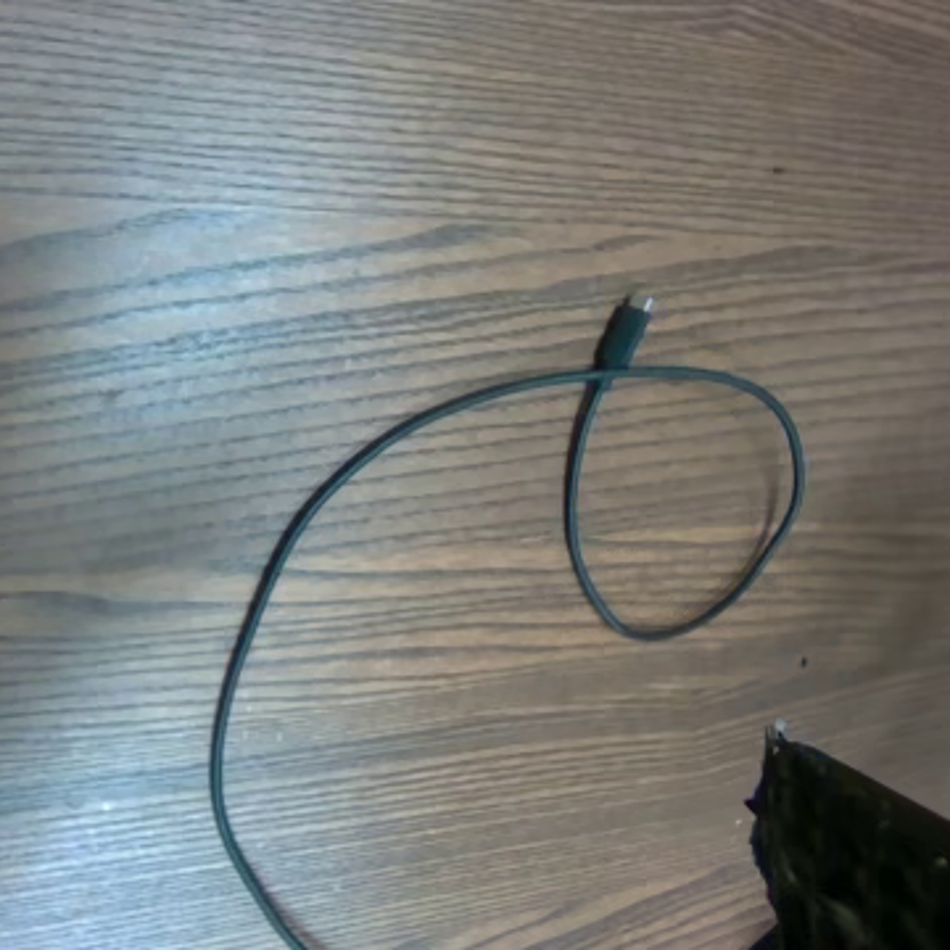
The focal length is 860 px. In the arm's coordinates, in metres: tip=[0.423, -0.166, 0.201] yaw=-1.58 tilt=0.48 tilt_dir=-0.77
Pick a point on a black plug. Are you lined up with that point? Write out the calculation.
Black plug: pixel (629, 320)
Where the gripper would land: (144, 507)
Gap right in the image ≈ 0.184 m
Gap up in the image ≈ 0.067 m
Image right, in the arm's axes = (cos(yaw), sin(yaw)) = (cos(-1.58), sin(-1.58)) = (-0.009, -1.000)
Image up, in the arm's axes = (-sin(yaw), cos(yaw)) = (1.000, -0.009)
Move = gap right × image right + gap up × image up = 0.184 × (-0.009, -1.000) + 0.067 × (1.000, -0.009) = (0.065, -0.185) m
Goal = tip + move = (0.423, -0.166) + (0.065, -0.185) = (0.488, -0.351) m
Length of the move = √(0.065² + (-0.185)²) = 0.196 m
Lined up (within 0.02 m)? 0.196 ≥ 0.02, so no
